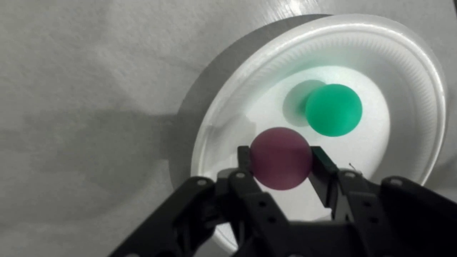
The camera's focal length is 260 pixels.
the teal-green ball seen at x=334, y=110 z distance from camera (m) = 0.180
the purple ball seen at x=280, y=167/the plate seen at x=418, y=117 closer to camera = purple ball
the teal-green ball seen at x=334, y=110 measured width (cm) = 3.9
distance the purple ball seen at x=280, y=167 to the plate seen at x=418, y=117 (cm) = 15.5
